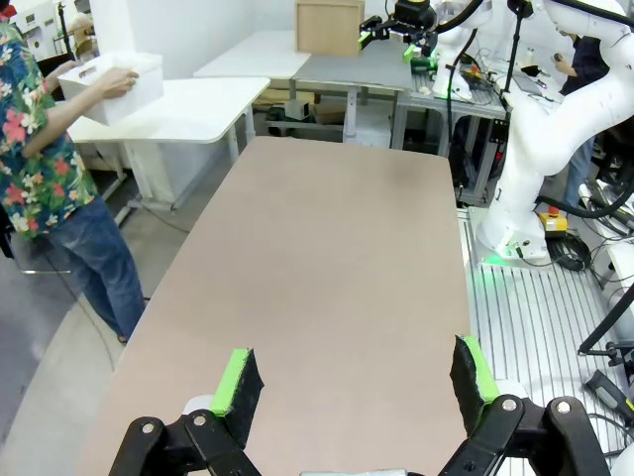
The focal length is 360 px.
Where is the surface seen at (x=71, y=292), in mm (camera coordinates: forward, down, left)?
(1773, 285, 1460)

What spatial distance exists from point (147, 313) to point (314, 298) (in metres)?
0.32

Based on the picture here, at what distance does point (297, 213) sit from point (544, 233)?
2.260ft

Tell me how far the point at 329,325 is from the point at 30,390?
1.77m

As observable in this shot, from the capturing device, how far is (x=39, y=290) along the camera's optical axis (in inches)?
69.72

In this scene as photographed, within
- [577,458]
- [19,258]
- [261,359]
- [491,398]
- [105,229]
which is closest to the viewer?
[577,458]

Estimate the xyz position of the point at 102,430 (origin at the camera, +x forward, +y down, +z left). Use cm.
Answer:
(45.5, 30.4, 35.1)

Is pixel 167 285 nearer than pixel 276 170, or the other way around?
pixel 167 285

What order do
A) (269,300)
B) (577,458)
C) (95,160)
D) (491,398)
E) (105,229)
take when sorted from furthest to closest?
(95,160) > (105,229) > (269,300) > (491,398) > (577,458)

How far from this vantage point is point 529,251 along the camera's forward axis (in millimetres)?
882

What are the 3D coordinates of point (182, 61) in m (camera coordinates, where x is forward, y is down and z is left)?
(2.027, -1.183, 0.883)

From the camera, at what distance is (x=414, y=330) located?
60.3 cm

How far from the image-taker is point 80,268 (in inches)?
46.94

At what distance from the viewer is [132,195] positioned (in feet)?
8.00

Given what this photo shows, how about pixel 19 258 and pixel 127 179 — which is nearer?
pixel 19 258

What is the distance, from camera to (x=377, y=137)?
2026mm

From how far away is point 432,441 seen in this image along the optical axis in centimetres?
46.2

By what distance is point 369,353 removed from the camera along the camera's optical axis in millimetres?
574

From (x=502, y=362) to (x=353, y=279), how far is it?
1.282 feet

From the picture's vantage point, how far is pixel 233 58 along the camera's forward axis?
2.16 meters

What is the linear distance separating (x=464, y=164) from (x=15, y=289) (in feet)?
10.50

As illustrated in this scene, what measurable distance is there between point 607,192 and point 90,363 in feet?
7.64

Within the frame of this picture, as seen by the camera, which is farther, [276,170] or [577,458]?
[276,170]
